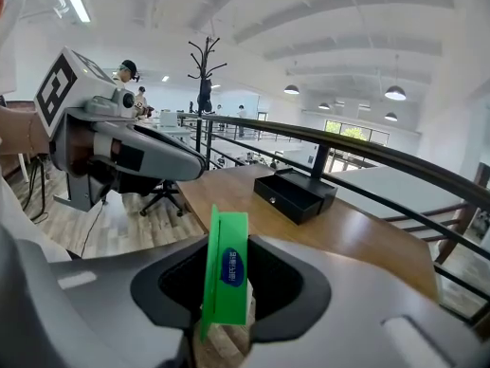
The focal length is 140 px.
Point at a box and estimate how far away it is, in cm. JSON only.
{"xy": [299, 195], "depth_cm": 52.5}
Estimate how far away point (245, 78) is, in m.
4.465
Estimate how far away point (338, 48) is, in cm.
274.7
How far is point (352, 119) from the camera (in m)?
4.599
